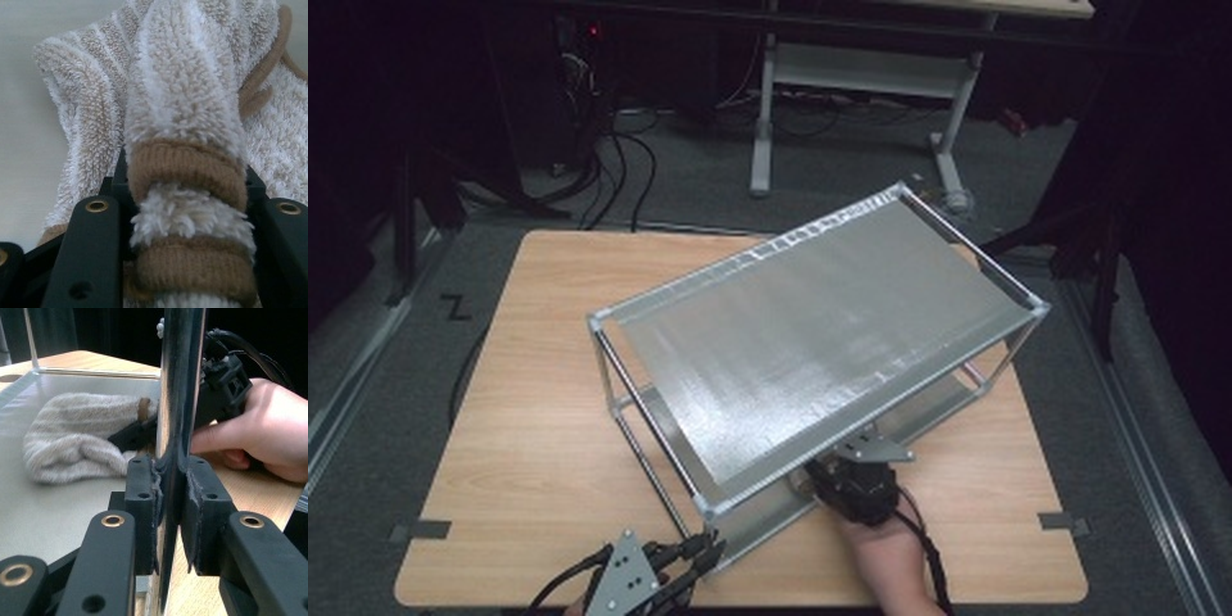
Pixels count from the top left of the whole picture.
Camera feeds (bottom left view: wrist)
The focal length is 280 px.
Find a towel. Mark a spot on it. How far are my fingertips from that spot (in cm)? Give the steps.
Where the fingertips would meet: pixel (162, 480), depth ≈ 11.4 cm
Towel: pixel (72, 439), depth ≈ 26.0 cm
Forward = object depth - fingertip depth = 26.0 - 11.4 = 14.6 cm
Right of the fingertips ≈ -7.2 cm
Down from the fingertips ≈ -2.9 cm
Total distance = √(forward² + right² + down²) = √(14.6² + (-7.2)² + (-2.9)²) = 16.5 cm
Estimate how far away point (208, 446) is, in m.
0.248
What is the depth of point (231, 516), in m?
0.073
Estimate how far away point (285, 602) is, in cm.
4.7
